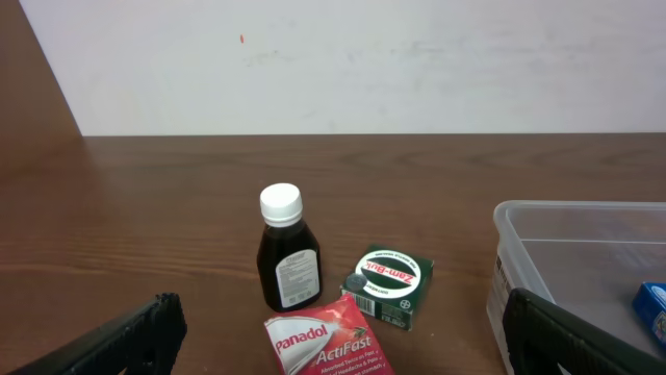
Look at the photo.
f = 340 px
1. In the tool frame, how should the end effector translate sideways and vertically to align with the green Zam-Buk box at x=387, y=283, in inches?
Right 1.7 inches, down 4.8 inches.
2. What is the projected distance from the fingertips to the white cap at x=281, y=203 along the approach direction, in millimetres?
142 millimetres.
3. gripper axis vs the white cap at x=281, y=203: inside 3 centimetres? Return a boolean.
False
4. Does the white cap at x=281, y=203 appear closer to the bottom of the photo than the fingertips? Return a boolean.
False.
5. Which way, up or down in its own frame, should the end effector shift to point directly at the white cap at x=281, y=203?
Down.
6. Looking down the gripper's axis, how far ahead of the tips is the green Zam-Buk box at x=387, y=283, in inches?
5.8 inches.
